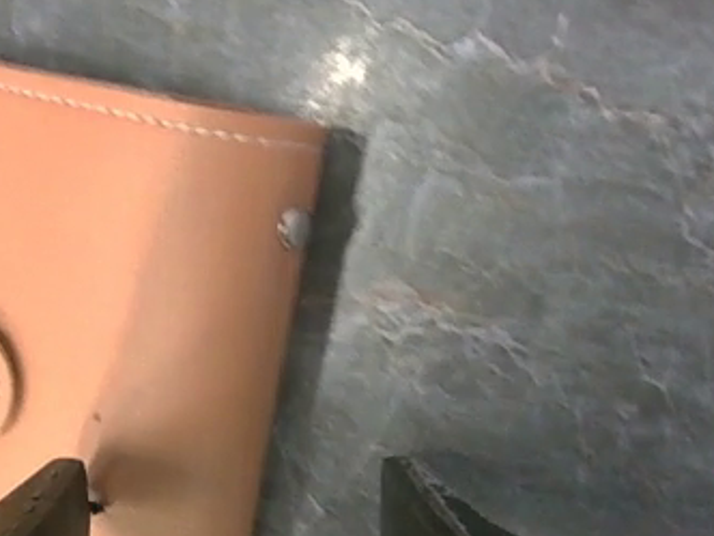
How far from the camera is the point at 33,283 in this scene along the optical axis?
14.8 centimetres

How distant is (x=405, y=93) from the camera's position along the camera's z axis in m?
0.147

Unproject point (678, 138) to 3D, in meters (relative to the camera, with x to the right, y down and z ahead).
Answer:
(0.044, -0.017, 0.136)

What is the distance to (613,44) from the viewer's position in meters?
0.138

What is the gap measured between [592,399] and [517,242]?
0.026 m

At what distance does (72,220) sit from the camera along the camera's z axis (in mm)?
145

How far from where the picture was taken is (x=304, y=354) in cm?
15.5

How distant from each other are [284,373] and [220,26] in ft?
0.190

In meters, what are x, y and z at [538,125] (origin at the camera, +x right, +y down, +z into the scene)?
(0.026, -0.020, 0.141)

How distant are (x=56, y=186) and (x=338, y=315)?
0.050 m

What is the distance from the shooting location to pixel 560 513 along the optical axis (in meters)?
0.145

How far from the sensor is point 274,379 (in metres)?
0.149

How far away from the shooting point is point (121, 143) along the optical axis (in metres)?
0.142

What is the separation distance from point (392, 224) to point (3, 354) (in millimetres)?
68

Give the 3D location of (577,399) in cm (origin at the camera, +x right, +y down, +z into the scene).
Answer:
(3.3, 2.0, 14.3)

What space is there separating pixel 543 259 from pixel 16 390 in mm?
88

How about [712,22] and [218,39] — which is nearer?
[712,22]

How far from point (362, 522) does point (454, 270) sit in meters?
0.045

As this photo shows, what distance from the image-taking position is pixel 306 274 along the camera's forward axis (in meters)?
0.154
